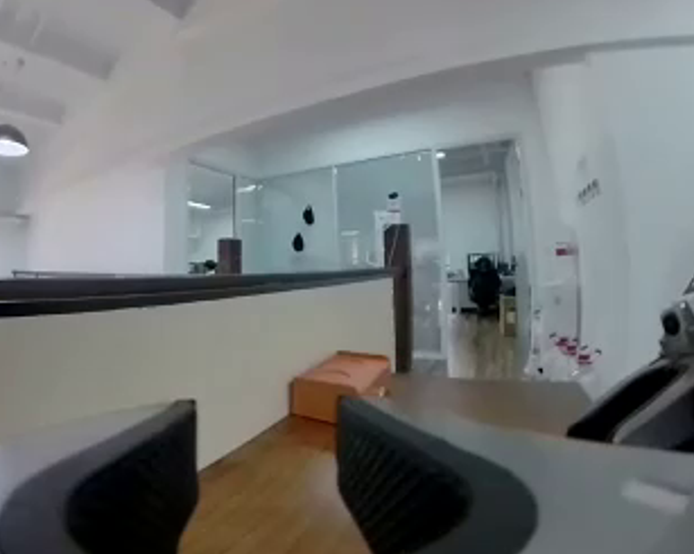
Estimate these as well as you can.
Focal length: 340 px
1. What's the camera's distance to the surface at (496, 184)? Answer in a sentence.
The depth of the surface at (496, 184) is 4.88 m.
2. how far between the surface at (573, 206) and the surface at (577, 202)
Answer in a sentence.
The Euclidean distance from the surface at (573, 206) to the surface at (577, 202) measures 0.15 m.
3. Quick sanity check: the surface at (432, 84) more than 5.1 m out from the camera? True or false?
False.
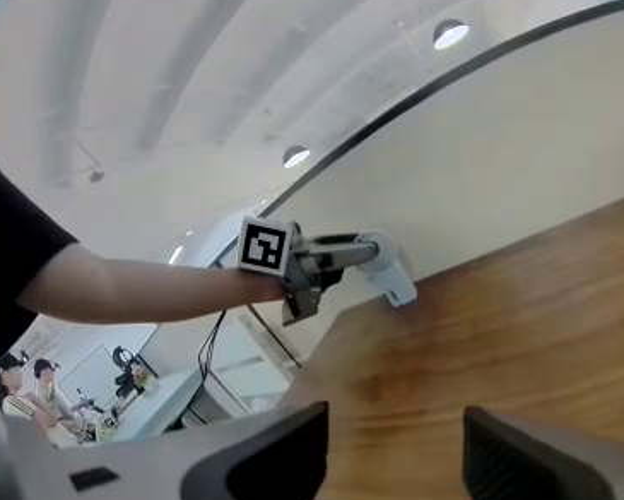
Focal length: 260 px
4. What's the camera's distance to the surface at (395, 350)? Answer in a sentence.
The depth of the surface at (395, 350) is 0.29 m.
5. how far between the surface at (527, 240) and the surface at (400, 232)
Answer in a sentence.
The Euclidean distance from the surface at (527, 240) to the surface at (400, 232) measures 0.21 m.
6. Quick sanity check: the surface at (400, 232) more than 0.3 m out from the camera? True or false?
True.
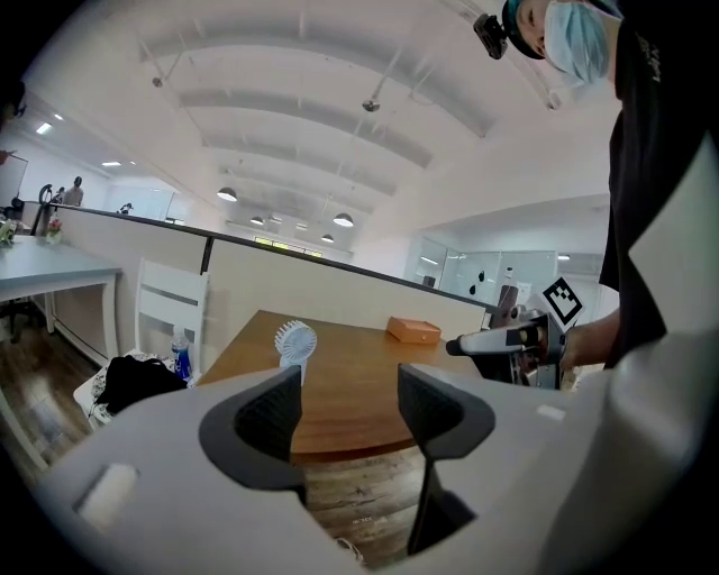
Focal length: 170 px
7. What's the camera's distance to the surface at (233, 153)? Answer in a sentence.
The depth of the surface at (233, 153) is 2.98 m.
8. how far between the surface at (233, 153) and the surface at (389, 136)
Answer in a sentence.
The Euclidean distance from the surface at (233, 153) to the surface at (389, 136) measures 3.73 m.
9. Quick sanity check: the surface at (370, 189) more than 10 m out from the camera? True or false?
False.
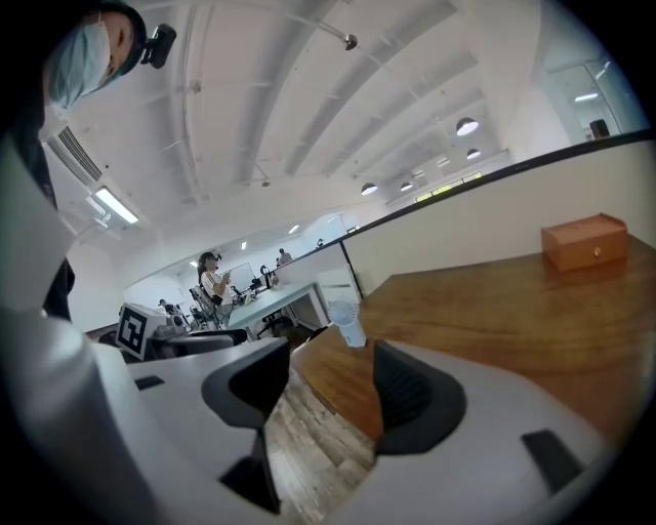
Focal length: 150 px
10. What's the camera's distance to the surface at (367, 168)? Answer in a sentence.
The depth of the surface at (367, 168) is 4.89 m.
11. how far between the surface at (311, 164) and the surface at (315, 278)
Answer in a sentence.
The Euclidean distance from the surface at (311, 164) to the surface at (315, 278) measures 4.05 m.
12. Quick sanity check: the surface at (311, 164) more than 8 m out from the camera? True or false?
False.
